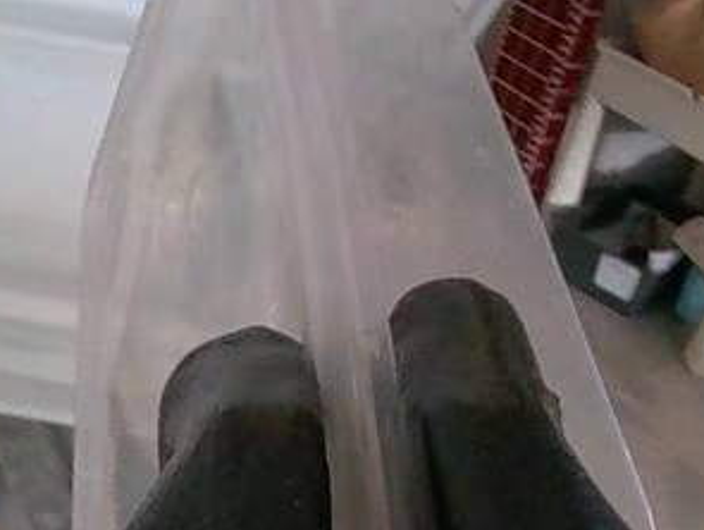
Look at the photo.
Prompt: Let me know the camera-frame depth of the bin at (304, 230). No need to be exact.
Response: 10 cm

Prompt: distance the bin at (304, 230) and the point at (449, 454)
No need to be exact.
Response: 3 cm

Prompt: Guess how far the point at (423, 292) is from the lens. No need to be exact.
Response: 9 cm

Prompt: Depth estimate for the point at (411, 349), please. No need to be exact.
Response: 9 cm

